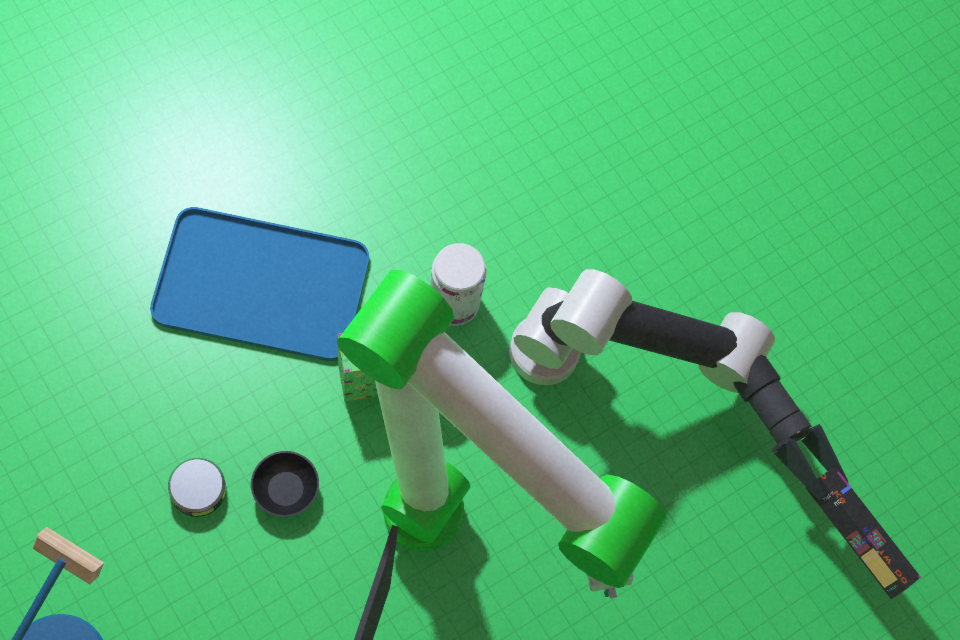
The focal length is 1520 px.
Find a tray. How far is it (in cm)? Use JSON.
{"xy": [259, 283], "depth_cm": 245.0}
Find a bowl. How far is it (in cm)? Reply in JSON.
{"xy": [284, 483], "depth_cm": 233.3}
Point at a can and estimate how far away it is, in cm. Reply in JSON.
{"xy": [197, 487], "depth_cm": 228.8}
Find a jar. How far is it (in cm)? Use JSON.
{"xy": [459, 280], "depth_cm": 232.1}
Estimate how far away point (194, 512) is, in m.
2.278
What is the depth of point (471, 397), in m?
1.729
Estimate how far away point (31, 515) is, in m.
2.287
